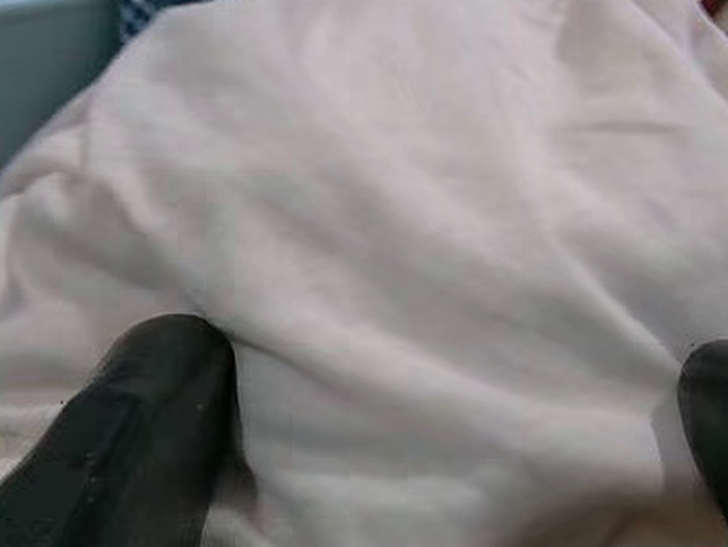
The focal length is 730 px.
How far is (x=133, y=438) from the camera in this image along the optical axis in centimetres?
7.0

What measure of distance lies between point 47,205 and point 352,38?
2.07 inches

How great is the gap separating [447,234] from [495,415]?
2.4cm

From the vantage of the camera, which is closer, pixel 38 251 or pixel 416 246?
pixel 416 246

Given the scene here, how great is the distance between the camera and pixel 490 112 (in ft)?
0.360

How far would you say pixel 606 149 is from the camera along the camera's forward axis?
0.358 feet

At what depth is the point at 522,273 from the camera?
0.092 metres

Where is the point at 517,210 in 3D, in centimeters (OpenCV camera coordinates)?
(2.1, -0.8, 9.7)

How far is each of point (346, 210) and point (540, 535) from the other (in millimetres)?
48

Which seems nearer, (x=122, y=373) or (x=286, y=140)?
(x=122, y=373)

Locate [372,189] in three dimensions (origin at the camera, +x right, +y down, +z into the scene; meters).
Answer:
(0.001, -0.011, 0.095)

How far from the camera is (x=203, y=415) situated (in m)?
0.084

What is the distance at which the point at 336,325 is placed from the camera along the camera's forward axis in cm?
9.0

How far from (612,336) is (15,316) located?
0.088 m

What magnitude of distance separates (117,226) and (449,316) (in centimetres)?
4.9

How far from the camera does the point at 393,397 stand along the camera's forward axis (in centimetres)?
8.6

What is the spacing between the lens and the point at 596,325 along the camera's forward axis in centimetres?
9.4

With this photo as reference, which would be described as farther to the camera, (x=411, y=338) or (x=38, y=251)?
(x=38, y=251)

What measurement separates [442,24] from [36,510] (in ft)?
0.314

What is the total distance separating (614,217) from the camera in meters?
0.100

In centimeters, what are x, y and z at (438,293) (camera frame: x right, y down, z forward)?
(0.9, 0.2, 9.1)
